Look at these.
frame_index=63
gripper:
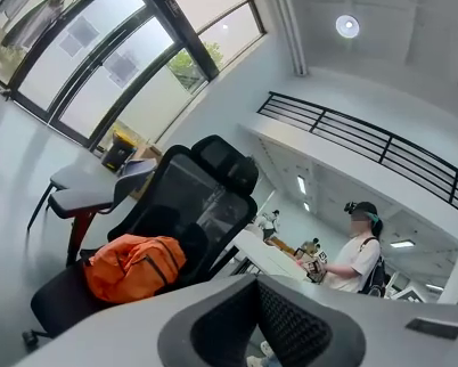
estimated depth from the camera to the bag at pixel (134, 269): 1.7 ft.
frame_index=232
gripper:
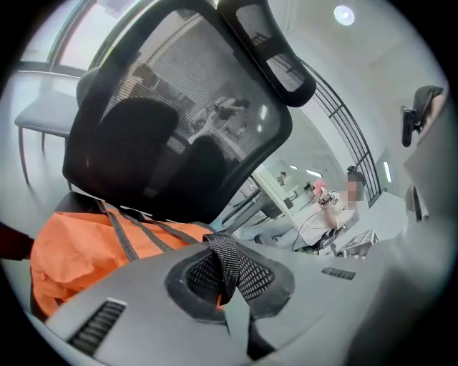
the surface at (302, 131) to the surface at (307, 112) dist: 2.8 ft.
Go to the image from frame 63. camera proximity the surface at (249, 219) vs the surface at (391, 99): The surface at (249, 219).
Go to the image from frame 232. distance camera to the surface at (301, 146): 10.9 ft.
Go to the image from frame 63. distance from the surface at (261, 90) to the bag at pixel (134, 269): 14.2 ft.
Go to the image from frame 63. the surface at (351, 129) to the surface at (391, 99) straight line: 4.2 ft.
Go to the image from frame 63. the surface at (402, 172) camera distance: 6.9 ft.
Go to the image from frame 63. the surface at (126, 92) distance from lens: 8.3 ft.
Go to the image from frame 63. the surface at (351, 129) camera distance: 9.3 ft.
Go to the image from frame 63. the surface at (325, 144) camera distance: 9.4 ft.
